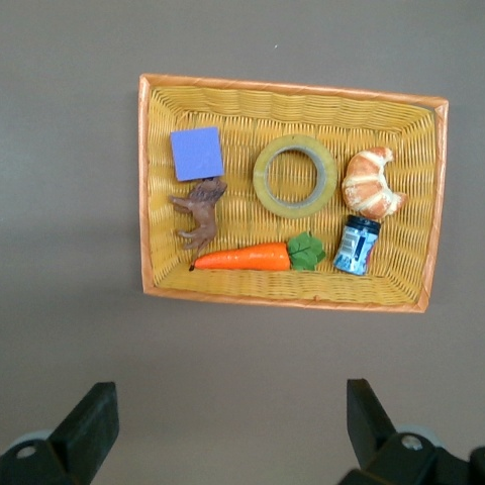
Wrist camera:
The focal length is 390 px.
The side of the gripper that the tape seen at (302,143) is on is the right.
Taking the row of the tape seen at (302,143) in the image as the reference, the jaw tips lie below it.
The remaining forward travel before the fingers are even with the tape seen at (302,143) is 36cm.
